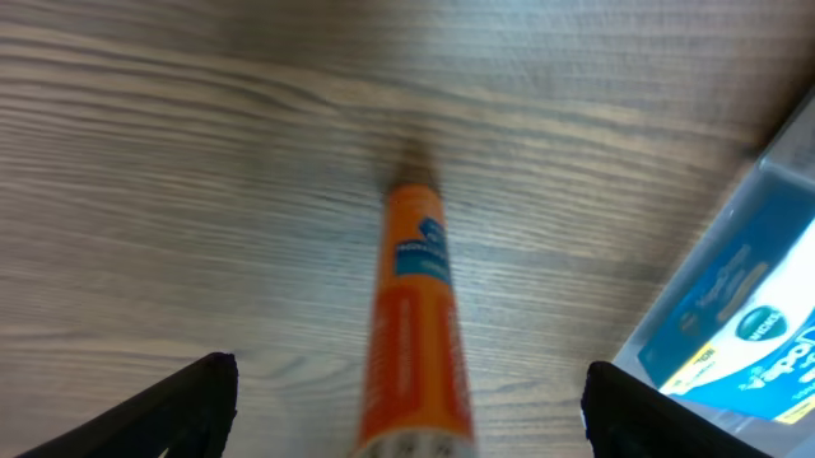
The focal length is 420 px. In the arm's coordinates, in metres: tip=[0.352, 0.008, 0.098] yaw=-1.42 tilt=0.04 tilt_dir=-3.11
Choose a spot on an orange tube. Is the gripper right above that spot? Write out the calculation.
Orange tube: at (417, 420)
Spot straight below the gripper: (405, 376)
Error right in the picture ≈ 0.003 m
Error up in the picture ≈ 0.002 m
Picture right, in the arm's axes = (cos(yaw), sin(yaw)) = (cos(-1.42), sin(-1.42)) = (0.150, -0.989)
Picture up, in the arm's axes = (-sin(yaw), cos(yaw)) = (0.989, 0.150)
Move = error right * picture right + error up * picture up = 0.003 * (0.150, -0.989) + 0.002 * (0.989, 0.150) = (0.002, -0.003) m
New position = tip + move = (0.352, 0.008) + (0.002, -0.003) = (0.354, 0.005) m
Length of the move = sqrt(0.002^2 + (-0.003)^2) = 0.004 m
Lined up (within 0.02 m)? 0.004 < 0.02, so yes
